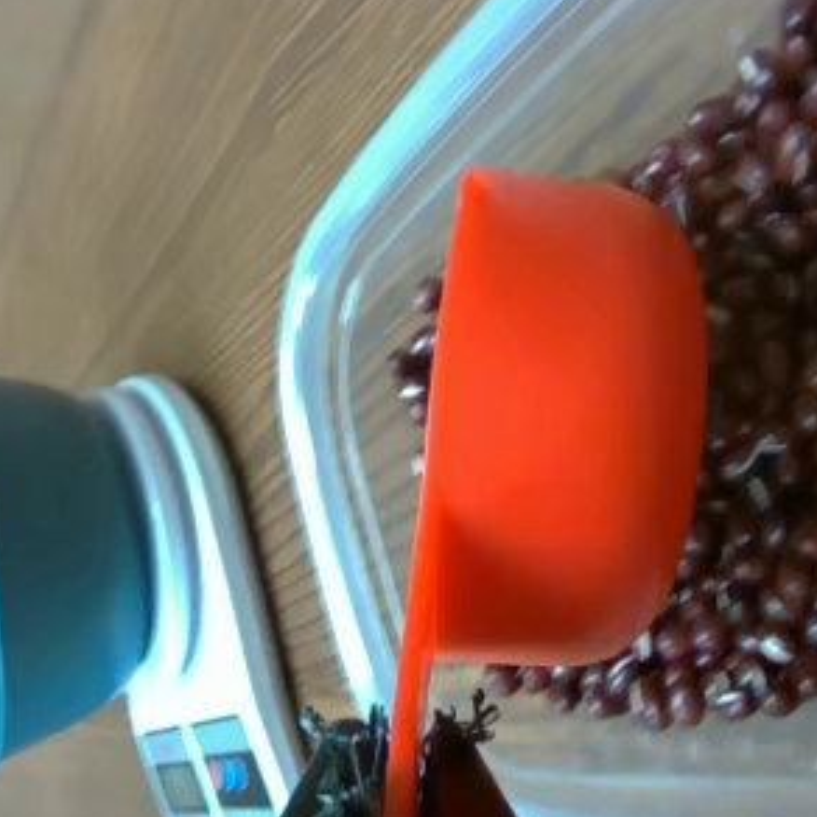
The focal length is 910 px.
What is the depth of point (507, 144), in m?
0.143
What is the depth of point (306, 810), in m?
0.072
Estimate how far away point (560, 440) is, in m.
0.094
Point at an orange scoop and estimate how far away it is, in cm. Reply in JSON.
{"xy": [569, 488], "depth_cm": 9.4}
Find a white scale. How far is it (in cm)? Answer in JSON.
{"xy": [214, 723], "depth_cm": 37.8}
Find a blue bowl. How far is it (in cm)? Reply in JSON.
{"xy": [32, 530], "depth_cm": 32.5}
